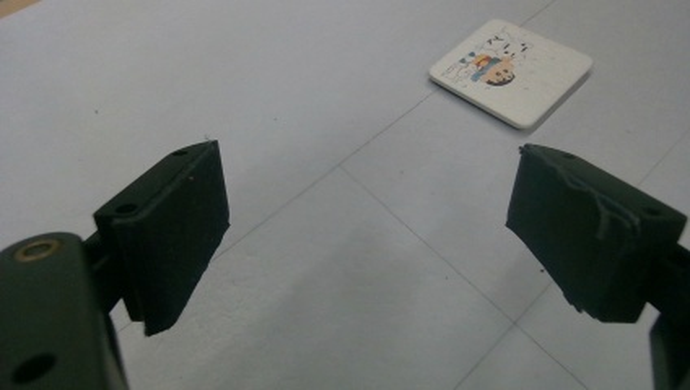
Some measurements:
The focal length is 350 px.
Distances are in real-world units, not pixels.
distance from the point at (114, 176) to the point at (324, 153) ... 11 cm
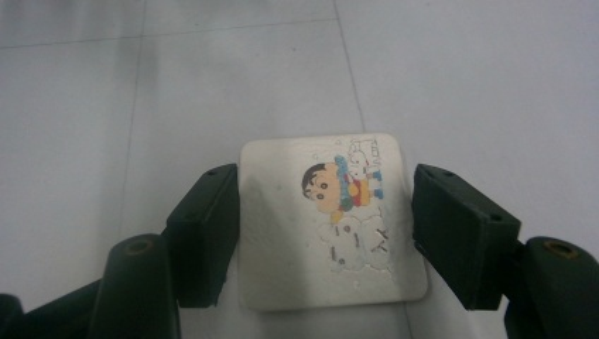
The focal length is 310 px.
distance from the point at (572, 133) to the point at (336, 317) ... 12 cm
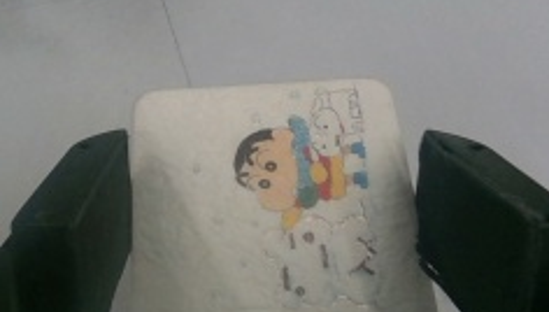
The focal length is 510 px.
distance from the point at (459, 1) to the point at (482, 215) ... 18 cm
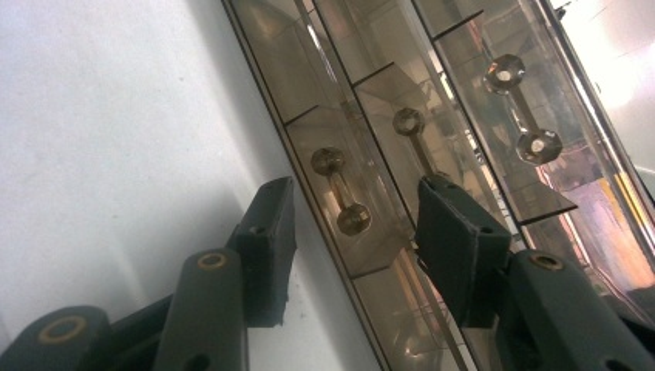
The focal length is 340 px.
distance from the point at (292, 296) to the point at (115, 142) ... 7 cm
